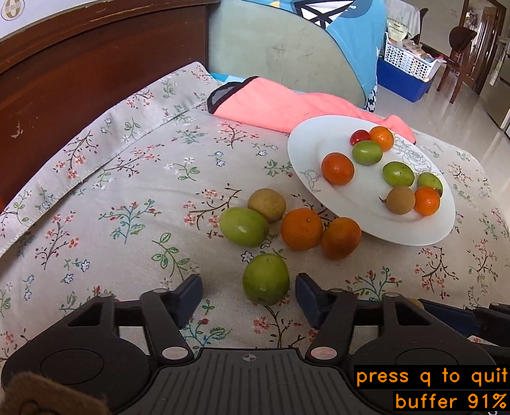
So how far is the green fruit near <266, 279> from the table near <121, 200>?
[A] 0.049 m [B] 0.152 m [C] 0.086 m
B
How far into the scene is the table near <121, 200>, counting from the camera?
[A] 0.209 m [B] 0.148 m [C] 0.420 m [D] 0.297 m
A
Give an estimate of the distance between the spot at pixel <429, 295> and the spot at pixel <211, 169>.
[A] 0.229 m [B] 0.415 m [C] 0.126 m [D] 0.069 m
A
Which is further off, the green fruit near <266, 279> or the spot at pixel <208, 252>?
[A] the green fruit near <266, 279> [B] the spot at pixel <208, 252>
B
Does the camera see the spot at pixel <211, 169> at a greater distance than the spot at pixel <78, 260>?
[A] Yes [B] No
A
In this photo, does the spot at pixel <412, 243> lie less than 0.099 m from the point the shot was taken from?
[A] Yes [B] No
B
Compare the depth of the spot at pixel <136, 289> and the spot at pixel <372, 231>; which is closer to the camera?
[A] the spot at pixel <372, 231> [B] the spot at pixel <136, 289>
B
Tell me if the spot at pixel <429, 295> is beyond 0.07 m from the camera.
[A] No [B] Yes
B
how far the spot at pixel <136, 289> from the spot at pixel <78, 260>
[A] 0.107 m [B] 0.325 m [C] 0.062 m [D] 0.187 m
C
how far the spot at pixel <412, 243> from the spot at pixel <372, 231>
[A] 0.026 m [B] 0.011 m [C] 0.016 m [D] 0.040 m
D
